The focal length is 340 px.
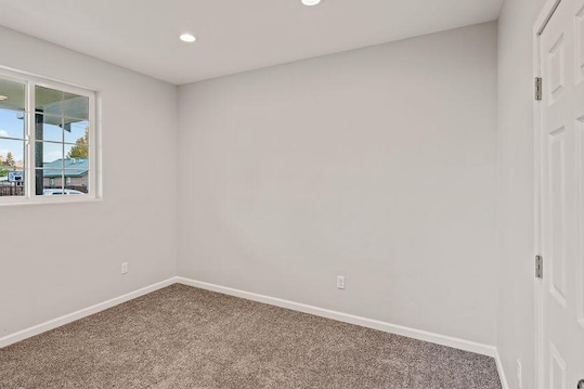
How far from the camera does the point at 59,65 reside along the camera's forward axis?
2.95 meters

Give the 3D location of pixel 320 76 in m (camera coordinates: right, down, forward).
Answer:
(0.27, -1.17, 3.30)

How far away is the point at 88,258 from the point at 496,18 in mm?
4131

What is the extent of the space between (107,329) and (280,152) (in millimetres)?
2339

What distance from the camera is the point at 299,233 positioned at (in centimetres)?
349

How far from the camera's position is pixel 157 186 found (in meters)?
4.03

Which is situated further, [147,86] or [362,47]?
[147,86]

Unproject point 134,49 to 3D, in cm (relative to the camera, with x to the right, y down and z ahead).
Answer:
(-149, -137, 305)

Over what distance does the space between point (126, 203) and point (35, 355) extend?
1625 millimetres

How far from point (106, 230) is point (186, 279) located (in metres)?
1.25

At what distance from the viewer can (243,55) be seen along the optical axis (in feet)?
10.7

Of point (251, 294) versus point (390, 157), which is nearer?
point (390, 157)

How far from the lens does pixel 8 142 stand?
2719mm

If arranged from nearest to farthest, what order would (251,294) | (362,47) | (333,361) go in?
(333,361)
(362,47)
(251,294)

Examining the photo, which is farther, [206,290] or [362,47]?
[206,290]

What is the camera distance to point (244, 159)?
379 centimetres

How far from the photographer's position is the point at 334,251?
3319 mm

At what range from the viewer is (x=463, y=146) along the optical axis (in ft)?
8.98

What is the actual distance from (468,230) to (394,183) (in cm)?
67

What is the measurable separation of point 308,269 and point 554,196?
2396 millimetres

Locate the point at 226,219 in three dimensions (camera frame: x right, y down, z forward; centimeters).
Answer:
(-78, 29, 395)

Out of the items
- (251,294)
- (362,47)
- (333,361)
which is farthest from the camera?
(251,294)

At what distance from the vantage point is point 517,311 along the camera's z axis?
76.0 inches
